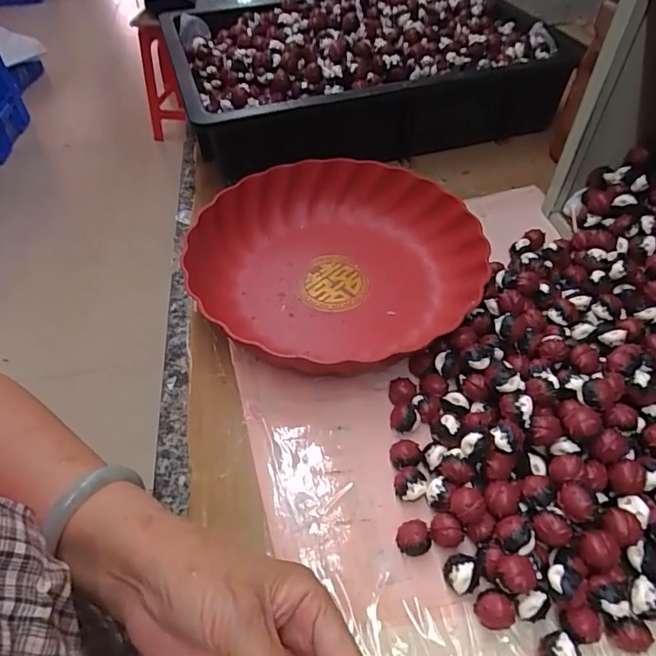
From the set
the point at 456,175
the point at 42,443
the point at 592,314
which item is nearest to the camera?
the point at 42,443

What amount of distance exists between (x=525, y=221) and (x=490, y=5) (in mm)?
430

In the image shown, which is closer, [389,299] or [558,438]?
[558,438]

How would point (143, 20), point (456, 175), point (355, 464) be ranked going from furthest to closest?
point (143, 20), point (456, 175), point (355, 464)

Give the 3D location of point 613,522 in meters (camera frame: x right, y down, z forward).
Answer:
(0.156, 0.106, 0.266)

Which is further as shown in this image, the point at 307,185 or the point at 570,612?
the point at 307,185

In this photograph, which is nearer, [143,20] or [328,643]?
[328,643]

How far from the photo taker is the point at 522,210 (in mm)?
524

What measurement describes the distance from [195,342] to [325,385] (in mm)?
119

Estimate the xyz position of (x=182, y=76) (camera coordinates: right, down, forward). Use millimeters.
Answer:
(-154, -266, 515)

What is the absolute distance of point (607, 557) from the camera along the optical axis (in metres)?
0.257

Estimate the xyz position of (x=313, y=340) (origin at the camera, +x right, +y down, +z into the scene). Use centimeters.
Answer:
(-1.2, 1.0, 40.2)

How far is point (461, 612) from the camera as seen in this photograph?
267 millimetres

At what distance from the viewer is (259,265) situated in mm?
459

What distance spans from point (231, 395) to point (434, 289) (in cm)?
19.6

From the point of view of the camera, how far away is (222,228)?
455 millimetres

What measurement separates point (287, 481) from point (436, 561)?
10.3cm

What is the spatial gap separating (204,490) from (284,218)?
275 millimetres

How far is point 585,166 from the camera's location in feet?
1.502

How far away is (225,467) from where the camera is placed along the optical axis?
0.326 meters

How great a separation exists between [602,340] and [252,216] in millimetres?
321

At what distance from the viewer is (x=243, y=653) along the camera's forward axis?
19.8 centimetres

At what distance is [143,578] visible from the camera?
224 mm
